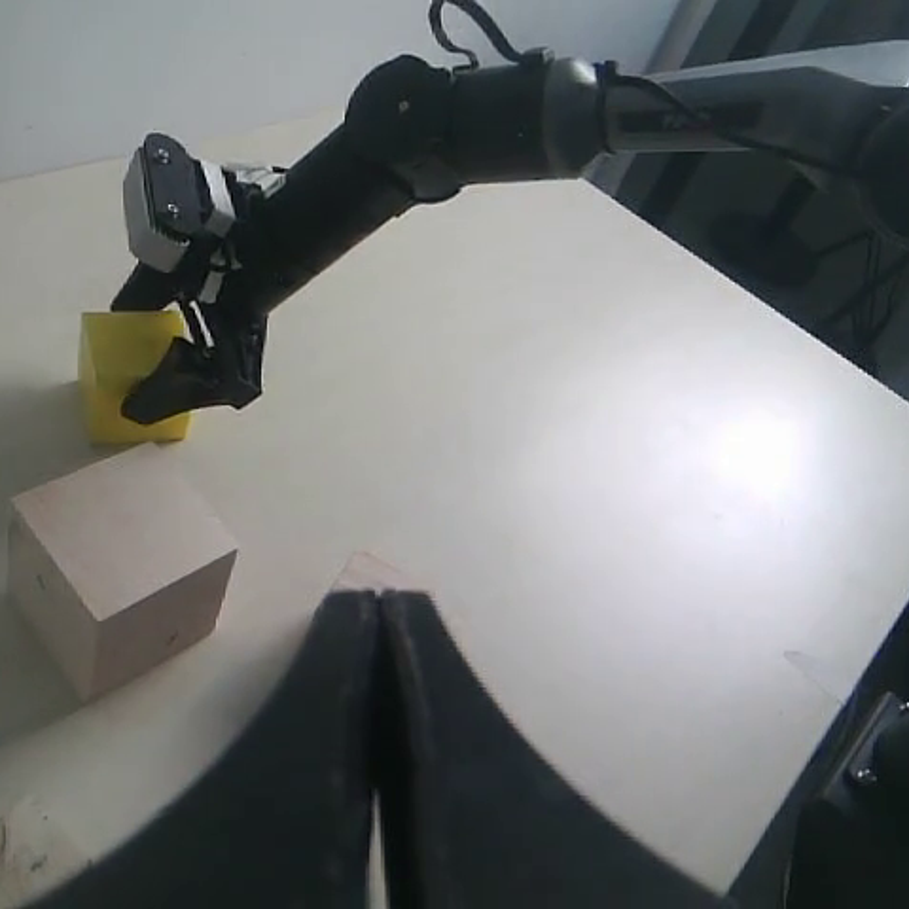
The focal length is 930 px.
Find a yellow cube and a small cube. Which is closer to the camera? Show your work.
Yellow cube: at (125, 345), depth ≈ 55.7 cm
Small cube: at (122, 553), depth ≈ 43.2 cm
Depths: 43.2 < 55.7
Closer: small cube
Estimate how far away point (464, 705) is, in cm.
8.8
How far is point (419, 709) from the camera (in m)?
0.09
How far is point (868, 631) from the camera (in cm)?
64.7
